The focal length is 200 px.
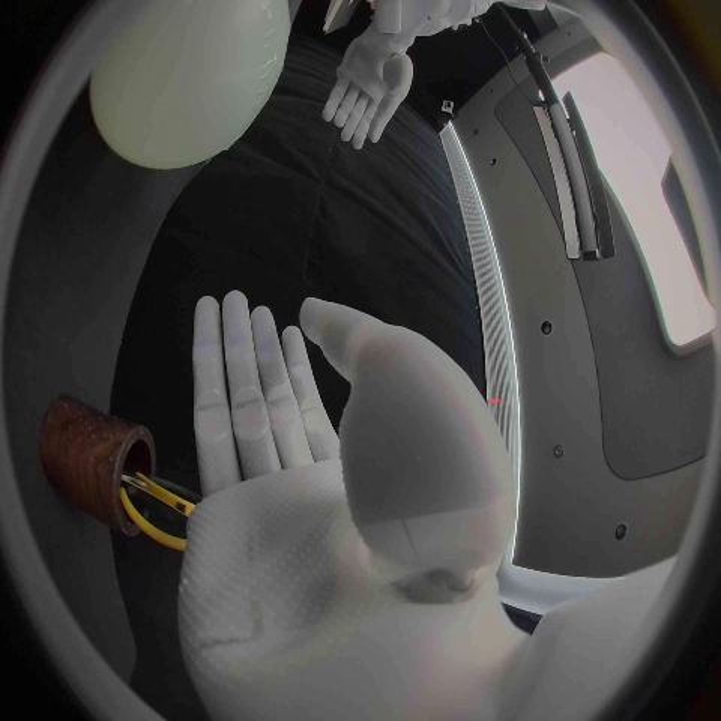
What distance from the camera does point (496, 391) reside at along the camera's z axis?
1.182 metres

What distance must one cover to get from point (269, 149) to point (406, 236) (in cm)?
78.1

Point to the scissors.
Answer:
(164, 494)

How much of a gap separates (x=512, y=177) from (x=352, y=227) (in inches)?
61.86

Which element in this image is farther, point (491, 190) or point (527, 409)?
point (491, 190)

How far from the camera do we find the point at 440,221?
50.83 inches

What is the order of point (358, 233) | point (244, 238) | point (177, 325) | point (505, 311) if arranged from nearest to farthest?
1. point (177, 325)
2. point (244, 238)
3. point (358, 233)
4. point (505, 311)

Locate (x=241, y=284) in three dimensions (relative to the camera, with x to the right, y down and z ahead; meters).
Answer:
(-0.350, -0.185, 0.548)

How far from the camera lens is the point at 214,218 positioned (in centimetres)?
51.0

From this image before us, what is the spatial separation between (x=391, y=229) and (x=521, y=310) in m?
0.988

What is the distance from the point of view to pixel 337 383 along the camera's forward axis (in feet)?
2.249

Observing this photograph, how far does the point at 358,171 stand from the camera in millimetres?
907

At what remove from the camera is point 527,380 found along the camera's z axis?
100.5 centimetres

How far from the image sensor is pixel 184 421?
41.2 cm

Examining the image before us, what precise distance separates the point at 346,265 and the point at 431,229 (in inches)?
31.48

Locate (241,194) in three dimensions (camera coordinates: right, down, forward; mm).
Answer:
(-411, -478, 568)

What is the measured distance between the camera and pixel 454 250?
52.10 inches

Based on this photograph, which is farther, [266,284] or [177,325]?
[266,284]
